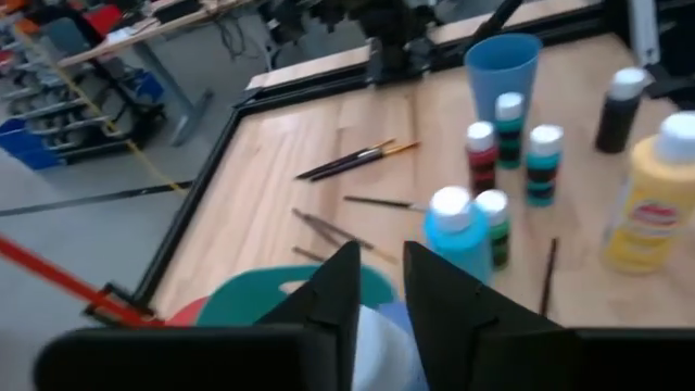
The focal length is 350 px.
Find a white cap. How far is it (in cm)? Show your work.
Pixel: (450, 202)
Opposite edges: (450, 187), (450, 231)
Span in the image = 231 - 187 = 44 px
Real span: about 3.3 cm
Distance from the camera = focal length * real span / span in the image = 350 * 3.3 / 44 = 26.2 cm
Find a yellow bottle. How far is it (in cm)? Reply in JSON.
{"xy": [657, 199], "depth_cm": 25.9}
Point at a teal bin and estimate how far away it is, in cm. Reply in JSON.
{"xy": [250, 294], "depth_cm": 34.0}
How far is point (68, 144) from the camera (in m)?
2.830
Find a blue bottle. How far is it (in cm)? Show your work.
Pixel: (457, 227)
Opposite edges: (426, 240), (488, 233)
Span in the image = sqrt((488 - 426)^2 + (240 - 233)^2) = 62 px
Real span: about 4.6 cm
Distance from the camera = focal length * real span / span in the image = 350 * 4.6 / 62 = 26.0 cm
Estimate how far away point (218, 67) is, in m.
3.407
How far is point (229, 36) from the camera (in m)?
2.066
